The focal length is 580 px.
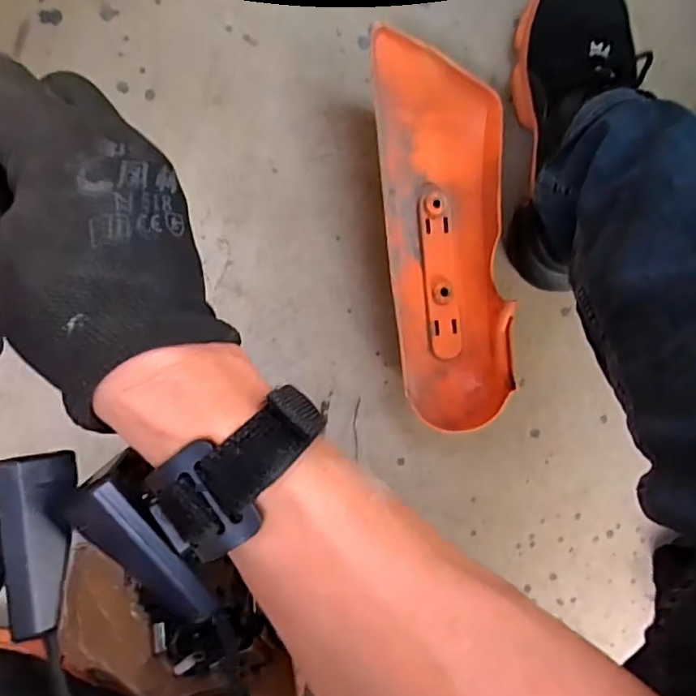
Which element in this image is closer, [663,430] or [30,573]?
[30,573]

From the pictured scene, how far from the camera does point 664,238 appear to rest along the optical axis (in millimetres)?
311

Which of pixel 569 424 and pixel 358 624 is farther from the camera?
pixel 569 424

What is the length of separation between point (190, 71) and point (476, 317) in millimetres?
343

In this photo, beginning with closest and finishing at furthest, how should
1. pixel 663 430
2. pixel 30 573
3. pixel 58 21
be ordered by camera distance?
pixel 30 573 < pixel 663 430 < pixel 58 21

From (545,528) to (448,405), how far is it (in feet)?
0.519

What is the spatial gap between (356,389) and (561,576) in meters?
0.275

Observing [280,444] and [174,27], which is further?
[174,27]

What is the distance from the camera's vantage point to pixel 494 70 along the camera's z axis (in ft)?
1.807

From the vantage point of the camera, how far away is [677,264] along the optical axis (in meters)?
0.294

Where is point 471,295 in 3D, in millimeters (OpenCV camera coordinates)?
(115, -49, 545)

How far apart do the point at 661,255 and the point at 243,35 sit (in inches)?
16.29

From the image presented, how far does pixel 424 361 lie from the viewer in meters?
0.550

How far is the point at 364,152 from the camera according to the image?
0.534 metres

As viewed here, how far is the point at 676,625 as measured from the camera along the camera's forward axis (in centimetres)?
22.4

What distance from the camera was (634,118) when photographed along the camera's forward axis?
40.0 centimetres

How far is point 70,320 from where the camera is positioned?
18.6cm

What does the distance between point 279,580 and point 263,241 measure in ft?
1.285

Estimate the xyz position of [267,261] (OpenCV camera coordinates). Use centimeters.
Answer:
(-7.4, -7.9, 53.8)

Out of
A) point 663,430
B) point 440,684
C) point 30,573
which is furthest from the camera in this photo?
point 663,430

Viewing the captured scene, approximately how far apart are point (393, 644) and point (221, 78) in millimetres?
500

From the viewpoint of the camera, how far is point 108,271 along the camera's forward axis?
190 millimetres

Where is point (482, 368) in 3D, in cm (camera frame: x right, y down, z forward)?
(12.6, 1.9, 54.8)
